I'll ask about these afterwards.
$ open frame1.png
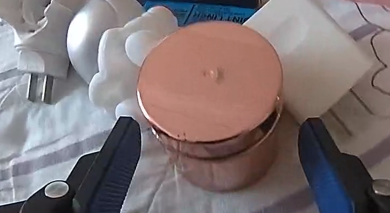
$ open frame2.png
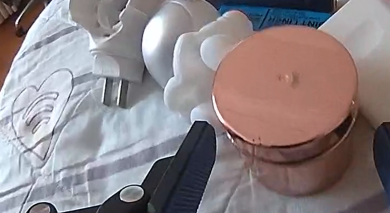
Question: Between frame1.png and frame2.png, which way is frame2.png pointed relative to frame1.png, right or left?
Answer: Left.

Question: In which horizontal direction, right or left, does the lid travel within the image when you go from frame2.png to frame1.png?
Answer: Left.

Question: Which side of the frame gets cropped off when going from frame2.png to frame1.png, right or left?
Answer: Left.

